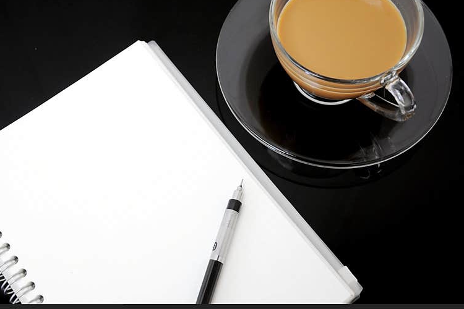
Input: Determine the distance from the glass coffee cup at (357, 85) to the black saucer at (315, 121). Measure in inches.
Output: 2.1 inches
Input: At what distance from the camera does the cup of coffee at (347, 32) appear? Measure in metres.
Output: 0.487 metres
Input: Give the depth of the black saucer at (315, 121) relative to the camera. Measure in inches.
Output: 19.9 inches
